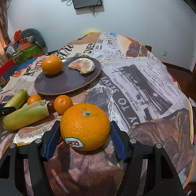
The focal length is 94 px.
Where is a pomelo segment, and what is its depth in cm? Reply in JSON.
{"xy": [82, 65], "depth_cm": 24.8}
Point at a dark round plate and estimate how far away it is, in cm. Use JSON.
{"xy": [63, 84], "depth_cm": 23.3}
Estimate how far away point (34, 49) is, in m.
1.324
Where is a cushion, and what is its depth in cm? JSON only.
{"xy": [38, 36], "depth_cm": 121.2}
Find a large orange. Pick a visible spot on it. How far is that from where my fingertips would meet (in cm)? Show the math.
Where the fingertips would meet: at (85, 125), depth ≈ 12.9 cm
Large orange: at (85, 126), depth ≈ 9.3 cm
Forward = object depth - fingertip depth = 9.3 - 12.9 = -3.6 cm
Right of the fingertips ≈ -0.1 cm
Down from the fingertips ≈ -0.9 cm
Total distance = √(forward² + right² + down²) = √((-3.6)² + (-0.1)² + (-0.9)²) = 3.7 cm
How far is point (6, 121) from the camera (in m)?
0.132
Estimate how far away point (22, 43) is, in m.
1.153
